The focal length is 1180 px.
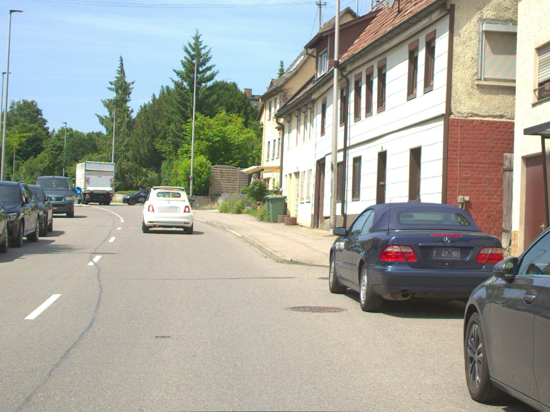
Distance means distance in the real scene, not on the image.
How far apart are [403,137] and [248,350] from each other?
1848cm

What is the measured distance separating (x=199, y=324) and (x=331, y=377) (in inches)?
149

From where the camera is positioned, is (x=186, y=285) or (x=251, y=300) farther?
(x=186, y=285)

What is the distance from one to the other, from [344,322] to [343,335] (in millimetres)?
1128

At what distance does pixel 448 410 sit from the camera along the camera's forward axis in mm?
8178

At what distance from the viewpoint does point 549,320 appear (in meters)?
6.81

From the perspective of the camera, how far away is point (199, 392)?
28.9 feet

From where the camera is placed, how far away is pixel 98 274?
64.9 feet

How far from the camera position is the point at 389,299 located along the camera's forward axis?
14.6 meters

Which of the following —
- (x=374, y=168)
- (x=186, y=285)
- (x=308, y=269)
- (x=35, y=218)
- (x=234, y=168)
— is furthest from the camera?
(x=234, y=168)

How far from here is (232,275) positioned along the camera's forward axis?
20.3 meters

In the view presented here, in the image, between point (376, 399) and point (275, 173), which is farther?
point (275, 173)

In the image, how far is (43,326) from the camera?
1266cm

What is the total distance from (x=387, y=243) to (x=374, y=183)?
59.7 ft

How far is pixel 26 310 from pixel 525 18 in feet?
47.1

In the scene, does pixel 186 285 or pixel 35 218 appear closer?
pixel 186 285

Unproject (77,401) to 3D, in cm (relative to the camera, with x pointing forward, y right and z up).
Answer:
(834, -140, -138)

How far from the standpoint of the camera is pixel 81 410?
8.04 m

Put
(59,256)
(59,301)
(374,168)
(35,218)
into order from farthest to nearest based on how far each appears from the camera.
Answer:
(374,168), (35,218), (59,256), (59,301)

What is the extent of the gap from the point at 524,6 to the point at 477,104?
2.29 m

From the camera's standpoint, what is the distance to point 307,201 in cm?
4669

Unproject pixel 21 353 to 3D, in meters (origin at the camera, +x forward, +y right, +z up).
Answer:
(10.68, -2.31, -1.34)

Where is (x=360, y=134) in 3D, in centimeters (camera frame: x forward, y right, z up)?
(3459, 250, 208)
